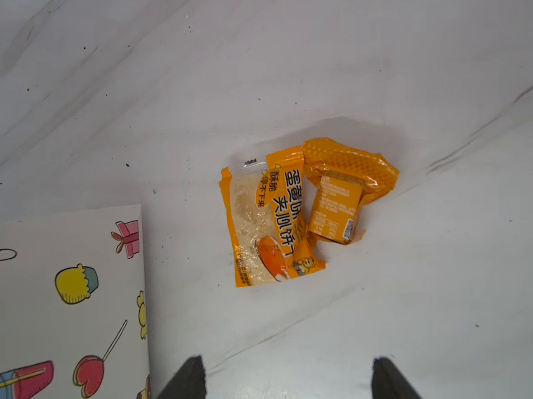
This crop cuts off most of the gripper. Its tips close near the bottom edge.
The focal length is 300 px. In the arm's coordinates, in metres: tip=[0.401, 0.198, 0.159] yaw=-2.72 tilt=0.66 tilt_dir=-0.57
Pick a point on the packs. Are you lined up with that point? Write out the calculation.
Packs: at (271, 222)
Where the gripper would land if lowered straight down: (356, 286)
Offset right in the picture ≈ -0.057 m
Offset up in the picture ≈ 0.045 m
Picture right, in the arm's axes = (cos(yaw), sin(yaw)) = (cos(-2.72), sin(-2.72)) = (-0.912, -0.409)
Picture up, in the arm's axes = (-sin(yaw), cos(yaw)) = (0.409, -0.912)
Move = offset right * picture right + offset up * picture up = -0.057 * (-0.912, -0.409) + 0.045 * (0.409, -0.912) = (0.070, -0.018) m
Target = tip + move = (0.401, 0.198) + (0.070, -0.018) = (0.471, 0.180) m
Length of the move = sqrt(0.070^2 + (-0.018)^2) = 0.072 m
Lined up (within 0.02 m)? 0.072 >= 0.02, so no
